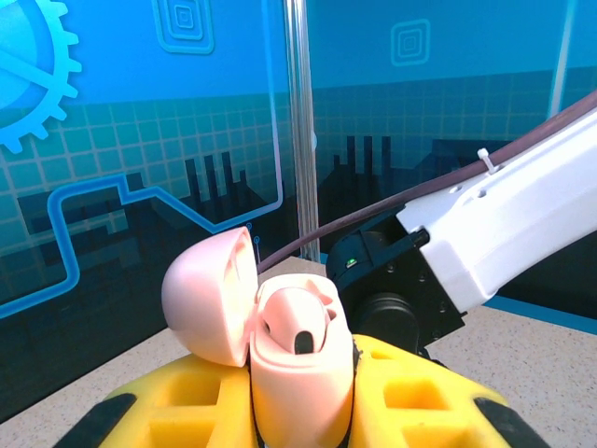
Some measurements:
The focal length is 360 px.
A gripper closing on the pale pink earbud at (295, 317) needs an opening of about 0.014m.
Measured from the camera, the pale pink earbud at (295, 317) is 0.068m away.
